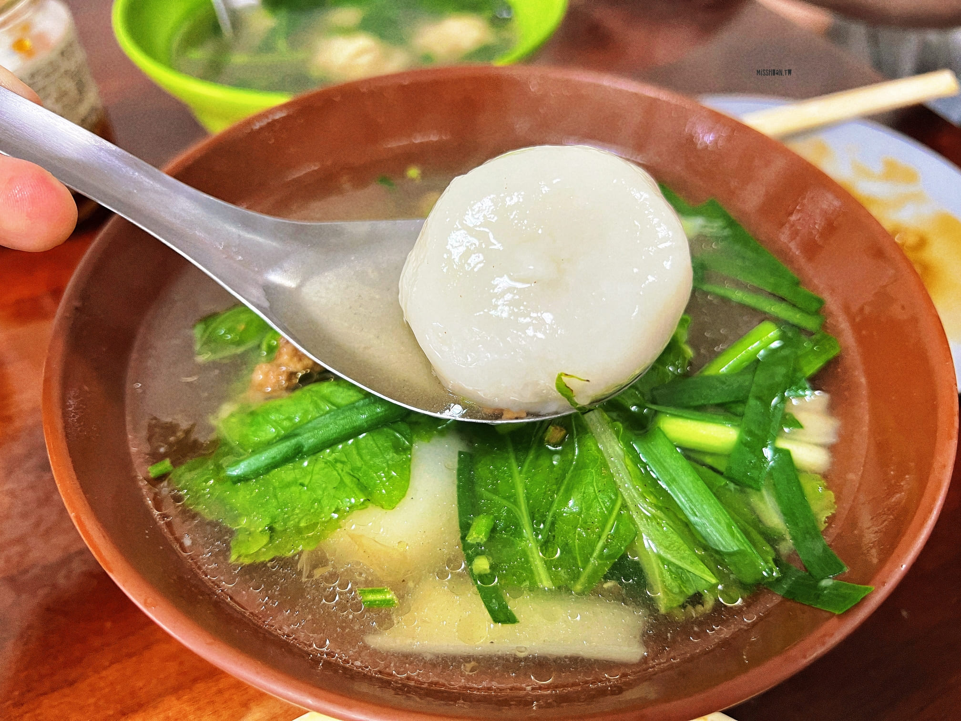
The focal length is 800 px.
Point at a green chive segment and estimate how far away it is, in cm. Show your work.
Pixel: (476, 547)
Opposite edges: (457, 453), (498, 622)
Span in the image = sqrt((498 - 457)^2 + (622 - 453)^2) = 174 px
Actual span: about 3.3 cm
Distance = focal length * actual span / span in the image = 800 * 3.3 / 174 = 15.2 cm
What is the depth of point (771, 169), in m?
0.18
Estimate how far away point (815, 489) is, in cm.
15.7
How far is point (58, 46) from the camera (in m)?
0.20
